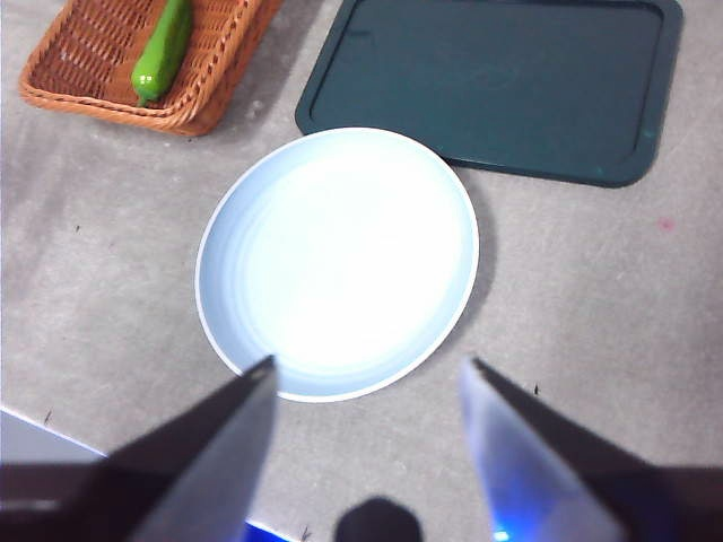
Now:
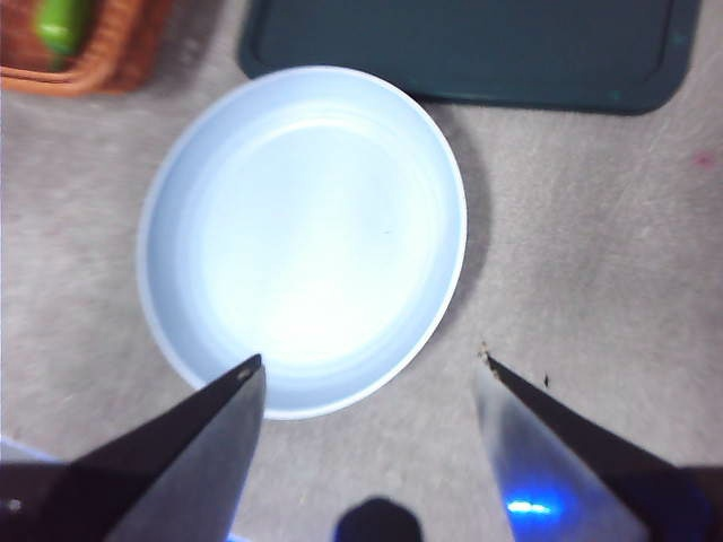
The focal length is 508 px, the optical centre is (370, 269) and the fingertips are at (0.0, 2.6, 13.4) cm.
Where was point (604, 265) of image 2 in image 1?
[587, 299]
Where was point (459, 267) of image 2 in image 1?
[468, 292]
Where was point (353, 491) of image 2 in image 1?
[362, 477]
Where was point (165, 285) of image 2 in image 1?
[213, 290]
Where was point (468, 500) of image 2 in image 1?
[464, 489]
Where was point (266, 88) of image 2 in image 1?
[317, 141]
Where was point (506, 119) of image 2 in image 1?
[512, 182]
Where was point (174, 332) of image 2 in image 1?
[218, 330]
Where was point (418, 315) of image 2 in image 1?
[431, 328]
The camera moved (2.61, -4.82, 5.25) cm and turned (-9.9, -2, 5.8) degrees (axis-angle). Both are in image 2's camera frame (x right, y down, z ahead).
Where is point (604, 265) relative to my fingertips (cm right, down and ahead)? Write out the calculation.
In image 1: (587, 299)
Lens distortion: small
Corrected for the turn = (587, 299) rotated by (9.9, 2, -5.8) degrees = (608, 187)
Shift in y = 187 - 265 = -78 px
Pixels from centre = 187 - 269 = -82 px
Depth = (focal length * move down - pixels from centre * move ahead) / shift = (508 * (-4.82) - (-82) * 5.25) / (-78) = (-2448.56 - (-430.5)) / (-78) = -2018.06 / (-78) = 25.9 cm
Right of the camera = (x - centre x) * depth / focal length = (604 - 370) * 25.9 / 508 = 11.9 cm
Down from the camera = (y - centre y) * depth / focal length = (265 - 269) * 25.9 / 508 = -0.2 cm
From the fingertips = (right, down, depth) - fingertips = (11.9, -0.2, 25.9) - (0.0, 2.6, 13.4) = (11.9, -2.8, 12.5) cm
Between the fingers? no
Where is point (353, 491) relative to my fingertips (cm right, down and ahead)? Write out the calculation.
In image 1: (362, 477)
Lens distortion: small
Corrected for the turn = (362, 477) rotated by (9.9, 2, -5.8) degrees = (395, 380)
Shift in y = 380 - 491 = -111 px
Pixels from centre = 380 - 269 = 111 px
Depth = (focal length * move down - pixels from centre * move ahead) / shift = (508 * (-4.82) - 111 * 5.25) / (-111) = (-2448.56 - 582.75) / (-111) = -3031.31 / (-111) = 27.3 cm
Right of the camera = (x - centre x) * depth / focal length = (353 - 370) * 27.3 / 508 = -0.9 cm
Down from the camera = (y - centre y) * depth / focal length = (491 - 269) * 27.3 / 508 = 11.9 cm
From the fingertips = (right, down, depth) - fingertips = (-0.9, 11.9, 27.3) - (0.0, 2.6, 13.4) = (-0.9, 9.3, 13.9) cm
Between the fingers? no
